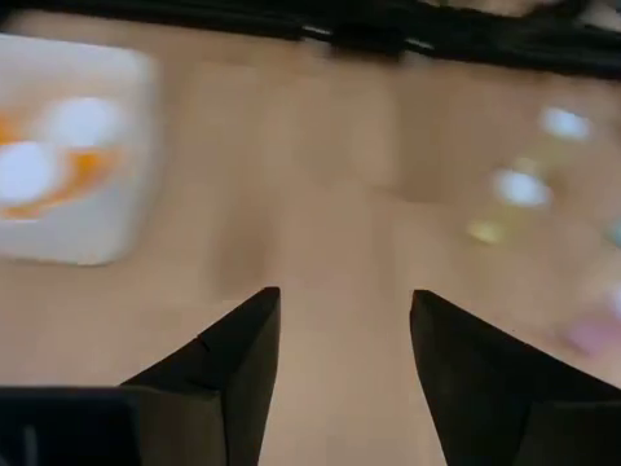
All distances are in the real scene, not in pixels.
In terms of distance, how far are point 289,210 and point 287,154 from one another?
0.194 feet

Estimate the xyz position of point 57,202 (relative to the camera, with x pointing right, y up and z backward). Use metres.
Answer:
(-0.150, 0.018, -0.247)

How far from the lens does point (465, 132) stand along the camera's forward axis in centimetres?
40.3

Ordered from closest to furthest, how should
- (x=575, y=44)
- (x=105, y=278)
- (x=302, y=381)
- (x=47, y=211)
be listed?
1. (x=47, y=211)
2. (x=302, y=381)
3. (x=105, y=278)
4. (x=575, y=44)

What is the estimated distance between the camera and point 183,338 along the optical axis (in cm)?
26.9

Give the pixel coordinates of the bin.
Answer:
(14,144)

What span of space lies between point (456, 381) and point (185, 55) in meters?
0.43

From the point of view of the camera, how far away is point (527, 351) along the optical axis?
0.07 m

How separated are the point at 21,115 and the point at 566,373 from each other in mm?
387

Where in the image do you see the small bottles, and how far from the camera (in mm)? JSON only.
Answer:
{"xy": [522, 189], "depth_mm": 288}

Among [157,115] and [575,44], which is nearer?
[157,115]

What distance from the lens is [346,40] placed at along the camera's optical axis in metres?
0.44

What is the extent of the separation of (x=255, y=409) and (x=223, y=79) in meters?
0.38

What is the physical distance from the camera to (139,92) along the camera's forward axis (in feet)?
0.91

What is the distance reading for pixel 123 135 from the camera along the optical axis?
26.2 centimetres

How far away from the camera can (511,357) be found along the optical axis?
0.07 m

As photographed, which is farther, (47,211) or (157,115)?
(157,115)

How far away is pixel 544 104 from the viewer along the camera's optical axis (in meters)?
0.44

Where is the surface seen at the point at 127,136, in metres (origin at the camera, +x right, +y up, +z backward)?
(-0.118, 0.062, -0.269)
